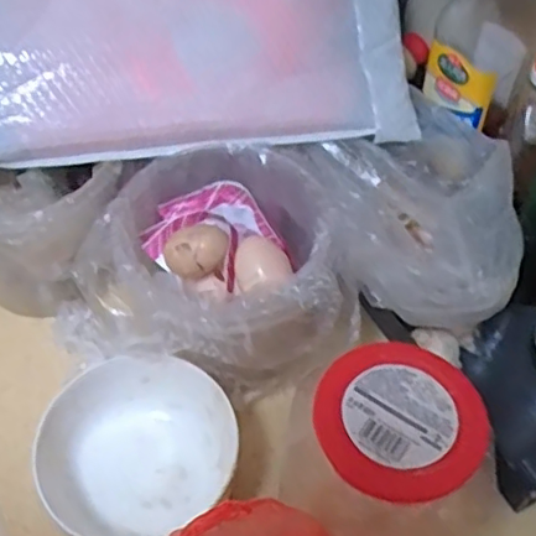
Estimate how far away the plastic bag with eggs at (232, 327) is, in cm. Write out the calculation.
Edge pixels: (57, 318), (360, 318)
Real size ≈ 25.1 cm
Size in the image = 360 - 57 = 303 px
Focal length ≈ 700 px
Distance = focal length · real size / size in the image = 700 · 25.1 / 303 = 58.0 cm
